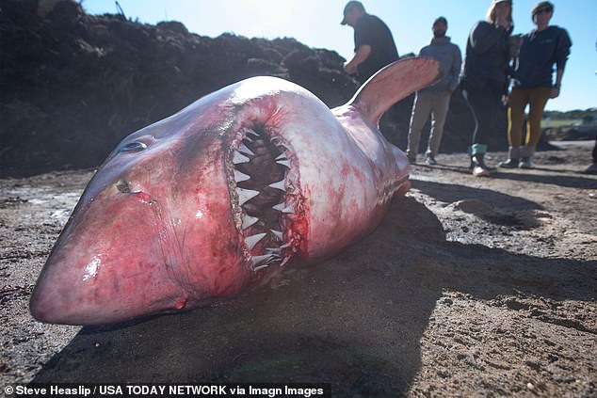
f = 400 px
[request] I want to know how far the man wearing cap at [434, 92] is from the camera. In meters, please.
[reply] 4.80 m
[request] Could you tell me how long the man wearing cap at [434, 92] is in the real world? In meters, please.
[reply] 1.77 m
